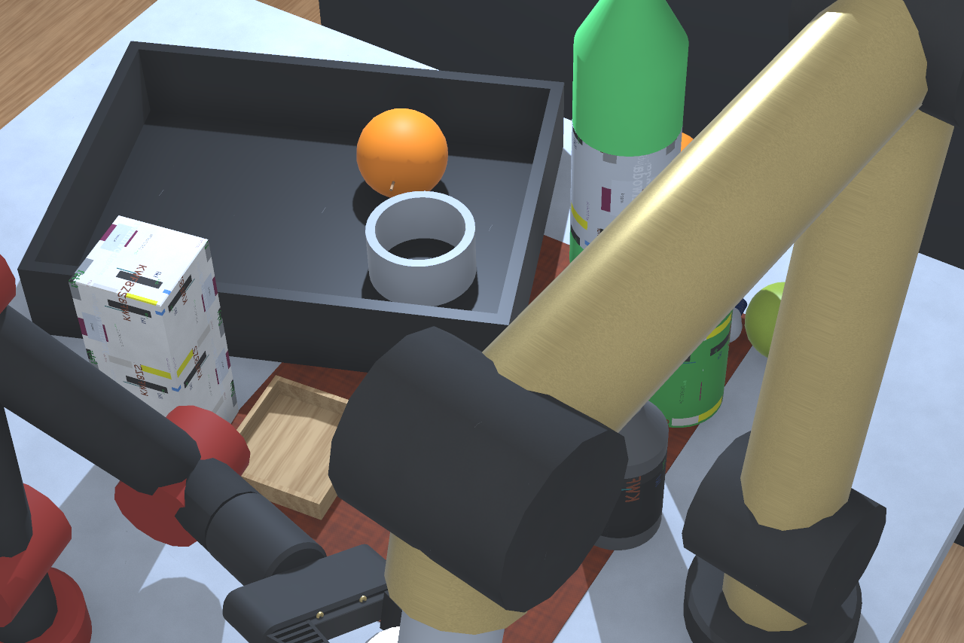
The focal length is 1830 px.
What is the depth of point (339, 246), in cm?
158.7
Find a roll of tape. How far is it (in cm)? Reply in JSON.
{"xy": [421, 223], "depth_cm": 158.0}
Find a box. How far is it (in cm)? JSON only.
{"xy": [156, 318], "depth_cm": 129.0}
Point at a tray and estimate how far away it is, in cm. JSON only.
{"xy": [292, 445], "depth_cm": 143.3}
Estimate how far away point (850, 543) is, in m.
1.20
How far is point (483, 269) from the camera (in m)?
1.56
